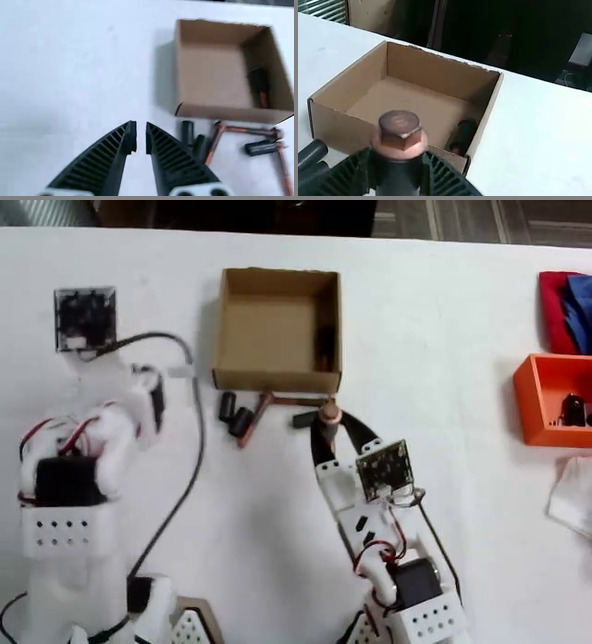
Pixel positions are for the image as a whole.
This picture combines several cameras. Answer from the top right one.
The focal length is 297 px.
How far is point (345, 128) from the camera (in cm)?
26.6
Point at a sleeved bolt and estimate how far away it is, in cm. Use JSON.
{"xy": [399, 130], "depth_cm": 11.1}
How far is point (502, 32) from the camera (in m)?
0.862
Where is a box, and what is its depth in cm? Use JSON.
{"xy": [332, 118], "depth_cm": 26.6}
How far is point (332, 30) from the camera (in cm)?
54.1
